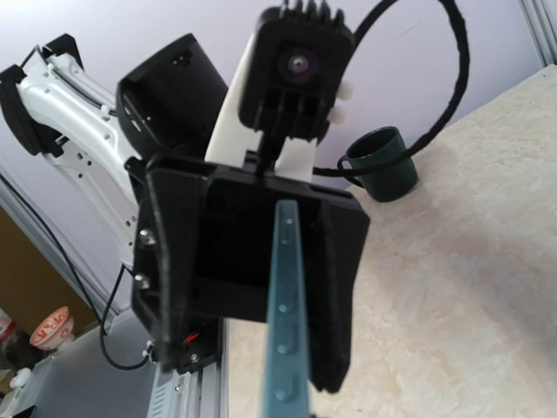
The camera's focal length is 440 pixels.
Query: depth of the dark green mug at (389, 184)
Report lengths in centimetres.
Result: 64.5cm
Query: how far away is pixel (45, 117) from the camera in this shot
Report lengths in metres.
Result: 0.390m
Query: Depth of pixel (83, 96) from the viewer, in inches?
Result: 14.7in
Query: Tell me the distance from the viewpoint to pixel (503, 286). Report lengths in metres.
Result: 0.404m
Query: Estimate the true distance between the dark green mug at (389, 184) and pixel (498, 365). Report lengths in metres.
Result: 0.350m
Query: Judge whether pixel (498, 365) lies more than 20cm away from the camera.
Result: Yes
